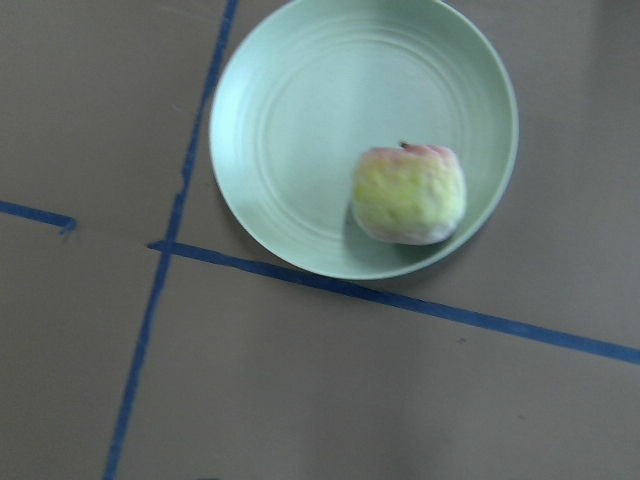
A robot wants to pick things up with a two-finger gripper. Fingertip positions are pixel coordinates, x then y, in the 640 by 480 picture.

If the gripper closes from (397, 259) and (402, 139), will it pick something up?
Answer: Yes

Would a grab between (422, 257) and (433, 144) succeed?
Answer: Yes

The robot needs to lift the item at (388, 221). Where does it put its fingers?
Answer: [[342, 193], [474, 203]]

